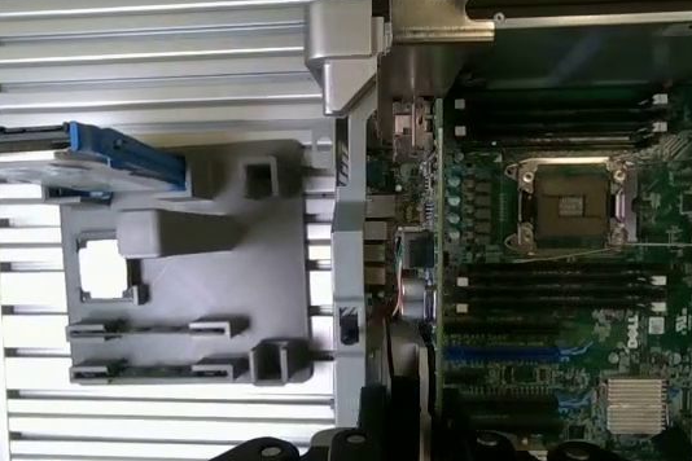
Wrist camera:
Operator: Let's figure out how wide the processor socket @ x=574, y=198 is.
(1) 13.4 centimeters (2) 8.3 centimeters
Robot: 2
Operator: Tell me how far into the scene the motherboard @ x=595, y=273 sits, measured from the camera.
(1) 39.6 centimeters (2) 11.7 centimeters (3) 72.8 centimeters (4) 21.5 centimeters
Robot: 1
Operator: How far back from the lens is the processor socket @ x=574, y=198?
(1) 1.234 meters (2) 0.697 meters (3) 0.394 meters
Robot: 3
